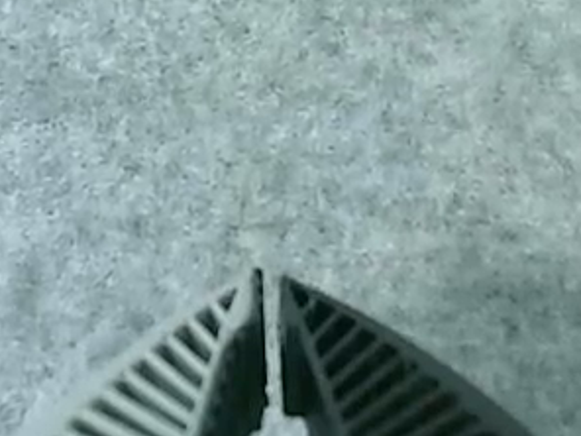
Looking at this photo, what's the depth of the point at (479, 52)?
roughly 0.194 m
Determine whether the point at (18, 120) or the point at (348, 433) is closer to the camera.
the point at (348, 433)
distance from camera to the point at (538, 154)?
roughly 0.186 m
